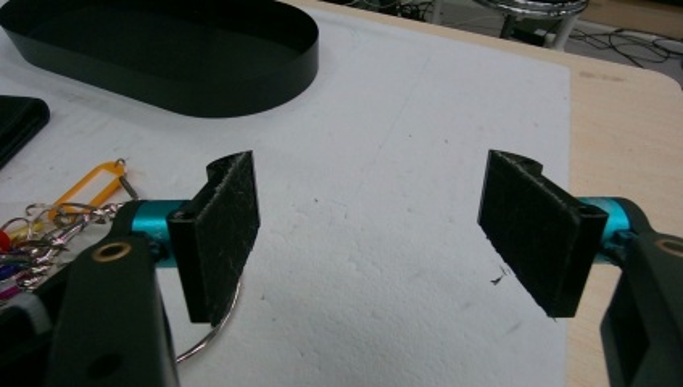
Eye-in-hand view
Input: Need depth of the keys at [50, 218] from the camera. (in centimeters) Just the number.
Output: 18
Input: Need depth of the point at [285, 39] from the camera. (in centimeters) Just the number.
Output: 34
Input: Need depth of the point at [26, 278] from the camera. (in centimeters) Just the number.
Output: 16
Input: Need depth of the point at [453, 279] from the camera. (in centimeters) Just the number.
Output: 18
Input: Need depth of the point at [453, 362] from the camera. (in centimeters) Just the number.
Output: 15
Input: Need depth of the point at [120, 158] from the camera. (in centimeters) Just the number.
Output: 21
